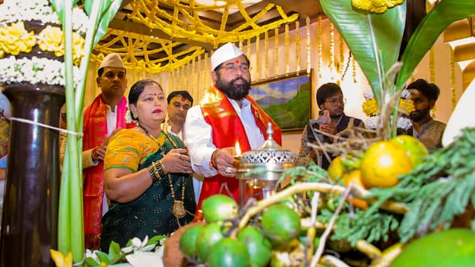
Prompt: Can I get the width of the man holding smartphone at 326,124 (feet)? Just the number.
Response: 1.3

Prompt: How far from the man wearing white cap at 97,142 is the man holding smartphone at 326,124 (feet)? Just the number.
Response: 5.1

